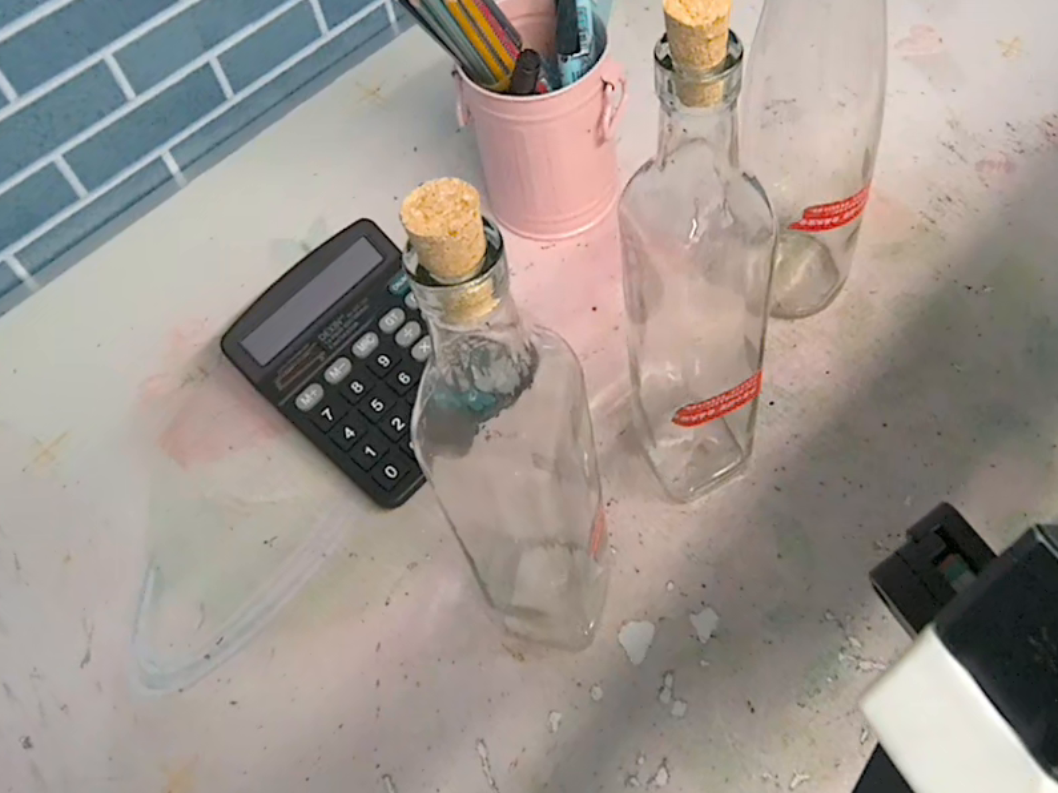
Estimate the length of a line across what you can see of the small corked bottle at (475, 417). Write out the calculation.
Physical size ≈ 6.2 cm
Endpoints: (412, 426), (589, 402)
Size in the image = √((589 - 412)² + (426 - 402)²) = 179 px
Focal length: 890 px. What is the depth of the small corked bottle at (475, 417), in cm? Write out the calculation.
Distance = focal length × physical size / size in the image = 890 × 6.2 / 179 = 30.8 cm
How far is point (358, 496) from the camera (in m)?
0.507
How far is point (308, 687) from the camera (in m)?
0.452
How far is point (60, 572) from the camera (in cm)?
49.6
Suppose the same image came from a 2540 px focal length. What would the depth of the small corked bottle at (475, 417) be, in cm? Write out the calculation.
Distance = focal length × physical size / size in the image = 2540 × 6.2 / 179 = 88.0 cm
